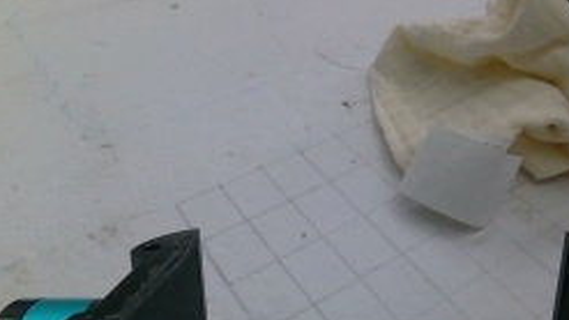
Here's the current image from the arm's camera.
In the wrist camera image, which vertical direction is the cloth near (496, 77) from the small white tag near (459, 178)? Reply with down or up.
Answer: up
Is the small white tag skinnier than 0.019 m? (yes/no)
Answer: no
